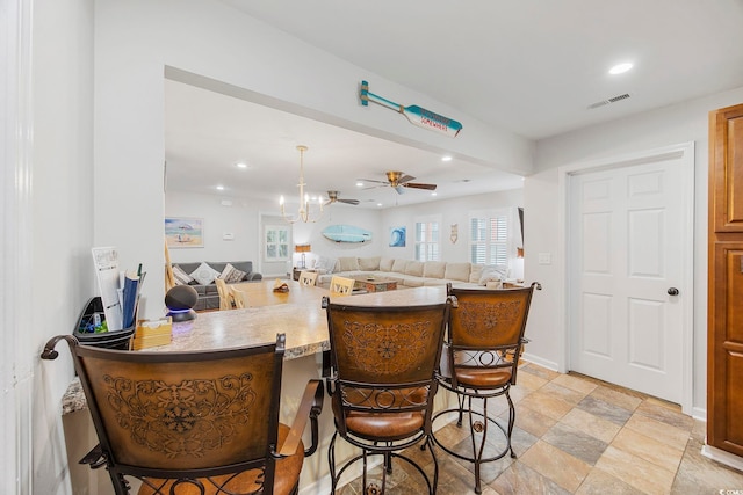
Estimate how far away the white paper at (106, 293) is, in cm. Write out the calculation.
Edges: (103, 246), (116, 330)
Physical size ≈ 27.2 cm
Size in pixels = √((116 − 103)² + (330 − 246)²) = 85 px
Focal length ≈ 300 px
Distance = focal length × physical size ÷ size in pixels = 300 × 27.2 ÷ 85 = 96.0 cm
